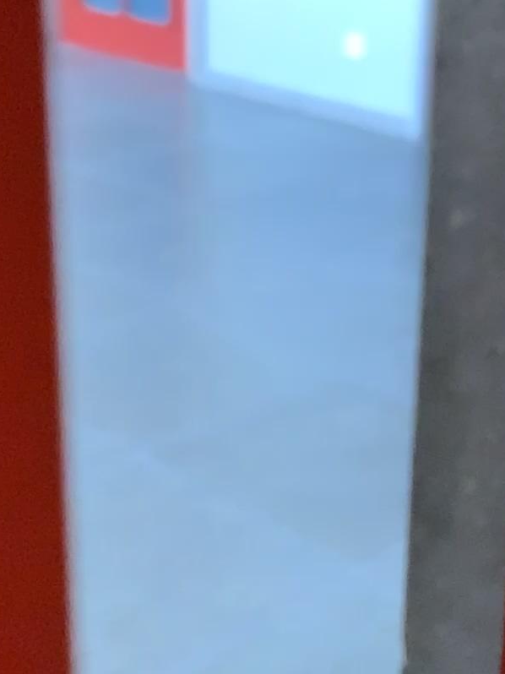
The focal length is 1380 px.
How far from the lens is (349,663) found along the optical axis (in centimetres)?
249

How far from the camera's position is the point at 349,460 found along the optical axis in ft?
10.5

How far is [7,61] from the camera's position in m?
0.32

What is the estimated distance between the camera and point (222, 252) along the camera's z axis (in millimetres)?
4607

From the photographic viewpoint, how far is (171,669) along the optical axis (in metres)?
2.47

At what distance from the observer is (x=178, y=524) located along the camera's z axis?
9.61 ft

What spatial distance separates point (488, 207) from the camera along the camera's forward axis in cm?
43

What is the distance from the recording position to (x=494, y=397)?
45 centimetres

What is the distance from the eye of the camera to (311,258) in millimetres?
4471
